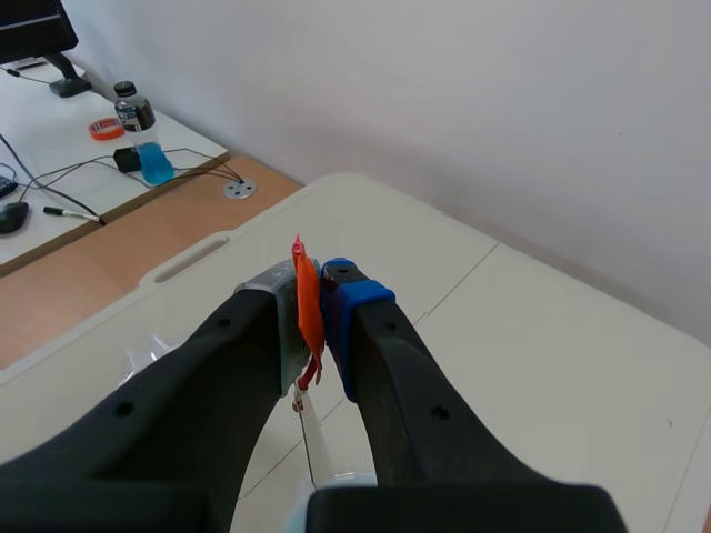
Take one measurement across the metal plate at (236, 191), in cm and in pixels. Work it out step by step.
Actual size ≈ 7.4 cm
Edges: (223, 191), (255, 188)
Size in pixels = √((255 - 223)² + (191 - 188)²) = 32 px
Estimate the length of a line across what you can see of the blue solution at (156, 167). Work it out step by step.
Actual size ≈ 9.4 cm
Edges: (148, 142), (162, 183)
Size in pixels = √((162 - 148)² + (183 - 142)²) = 43 px
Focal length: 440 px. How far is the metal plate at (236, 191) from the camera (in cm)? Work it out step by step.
Distance = focal length × actual size / size in pixels = 440 × 7.4 / 32 = 101.8 cm
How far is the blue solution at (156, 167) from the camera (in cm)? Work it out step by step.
Distance = focal length × actual size / size in pixels = 440 × 9.4 / 43 = 96.2 cm
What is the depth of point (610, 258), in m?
0.609
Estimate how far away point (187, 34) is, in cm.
97.7
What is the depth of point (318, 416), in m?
0.393
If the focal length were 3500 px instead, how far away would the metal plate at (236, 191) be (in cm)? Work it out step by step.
Distance = focal length × actual size / size in pixels = 3500 × 7.4 / 32 = 809.4 cm
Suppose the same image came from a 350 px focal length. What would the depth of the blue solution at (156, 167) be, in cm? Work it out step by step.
Distance = focal length × actual size / size in pixels = 350 × 9.4 / 43 = 76.5 cm
